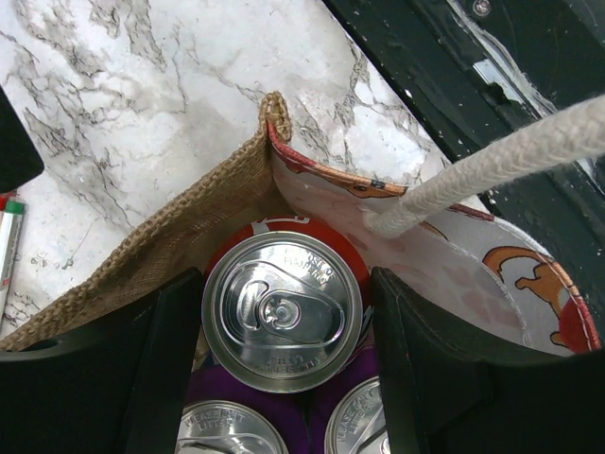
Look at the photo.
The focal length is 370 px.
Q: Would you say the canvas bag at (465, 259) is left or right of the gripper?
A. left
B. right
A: B.
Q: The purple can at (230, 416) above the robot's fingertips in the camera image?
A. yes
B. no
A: B.
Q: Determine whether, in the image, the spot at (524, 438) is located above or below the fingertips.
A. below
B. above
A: A.
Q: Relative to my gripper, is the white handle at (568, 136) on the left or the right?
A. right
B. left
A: A.
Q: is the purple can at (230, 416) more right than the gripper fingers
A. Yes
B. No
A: B.
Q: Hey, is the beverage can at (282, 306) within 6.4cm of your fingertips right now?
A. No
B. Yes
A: B.
